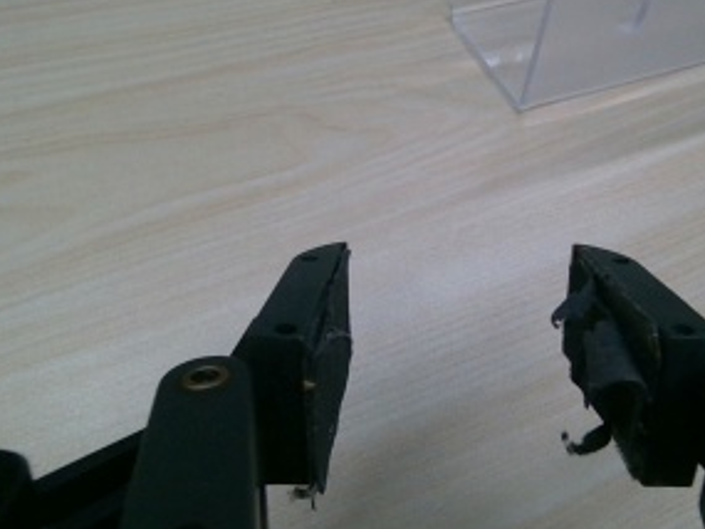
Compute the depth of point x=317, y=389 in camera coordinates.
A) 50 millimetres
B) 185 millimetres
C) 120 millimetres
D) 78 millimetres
D
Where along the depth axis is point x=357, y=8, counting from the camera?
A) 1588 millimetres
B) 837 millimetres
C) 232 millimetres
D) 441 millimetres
C
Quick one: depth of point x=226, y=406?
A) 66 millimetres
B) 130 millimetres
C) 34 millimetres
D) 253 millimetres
A
